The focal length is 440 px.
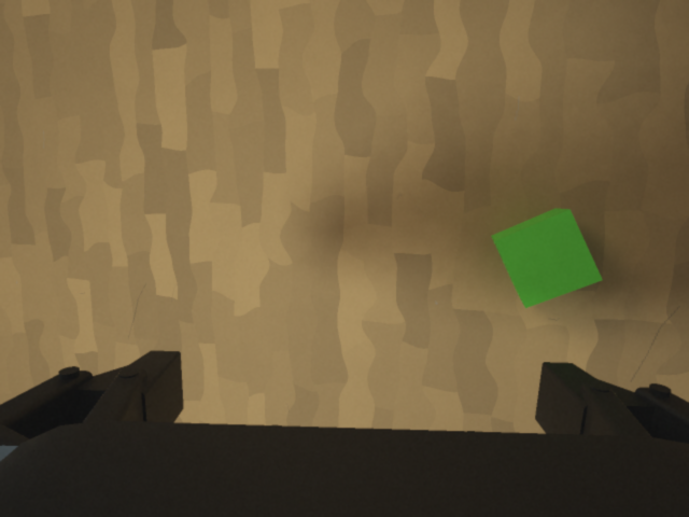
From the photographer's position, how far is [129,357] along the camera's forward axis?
0.260 m

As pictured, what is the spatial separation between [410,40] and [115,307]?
21.8 centimetres

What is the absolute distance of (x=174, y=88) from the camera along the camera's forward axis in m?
0.230

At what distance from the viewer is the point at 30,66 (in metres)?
0.254

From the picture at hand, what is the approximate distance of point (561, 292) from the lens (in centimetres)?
16.5

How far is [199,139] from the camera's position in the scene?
230mm

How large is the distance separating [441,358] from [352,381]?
4.7cm

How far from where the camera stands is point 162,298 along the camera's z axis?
249 millimetres

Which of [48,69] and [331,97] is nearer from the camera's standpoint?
[331,97]

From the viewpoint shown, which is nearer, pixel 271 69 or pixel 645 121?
pixel 645 121

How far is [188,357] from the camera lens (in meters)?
0.249

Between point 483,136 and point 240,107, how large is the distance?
12.0 cm

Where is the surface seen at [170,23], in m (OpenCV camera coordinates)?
(-0.090, -0.122, 0.226)

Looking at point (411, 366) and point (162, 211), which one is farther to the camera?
point (162, 211)

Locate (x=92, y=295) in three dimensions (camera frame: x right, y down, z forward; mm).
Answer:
(-152, 22, 262)

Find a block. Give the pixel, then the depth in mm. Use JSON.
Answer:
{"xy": [546, 256], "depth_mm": 164}

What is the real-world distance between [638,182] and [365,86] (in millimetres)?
123

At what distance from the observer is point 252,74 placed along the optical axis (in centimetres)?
21.7
